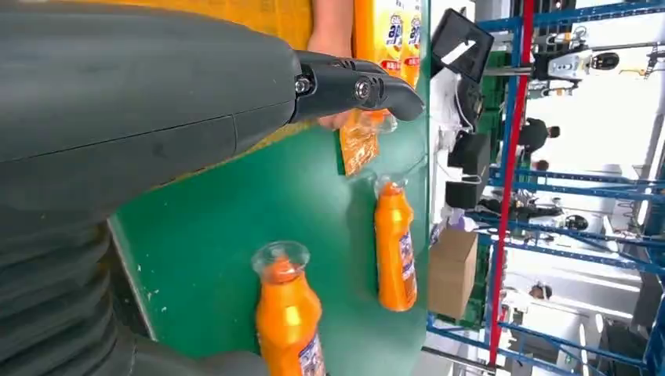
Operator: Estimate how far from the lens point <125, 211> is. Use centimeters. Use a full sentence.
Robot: The depth of point <125, 211> is 26.4 cm.
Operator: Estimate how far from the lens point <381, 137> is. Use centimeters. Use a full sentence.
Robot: The depth of point <381, 137> is 67.6 cm.
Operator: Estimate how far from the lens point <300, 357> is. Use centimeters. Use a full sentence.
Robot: The depth of point <300, 357> is 38.8 cm.
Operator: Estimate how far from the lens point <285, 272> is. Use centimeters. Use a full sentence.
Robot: The depth of point <285, 272> is 37.5 cm.
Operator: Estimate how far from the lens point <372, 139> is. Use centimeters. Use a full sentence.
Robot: The depth of point <372, 139> is 62.4 cm.
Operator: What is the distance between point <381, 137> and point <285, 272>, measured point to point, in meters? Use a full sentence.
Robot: Taking depth into account, point <381, 137> and point <285, 272> are 0.389 m apart.
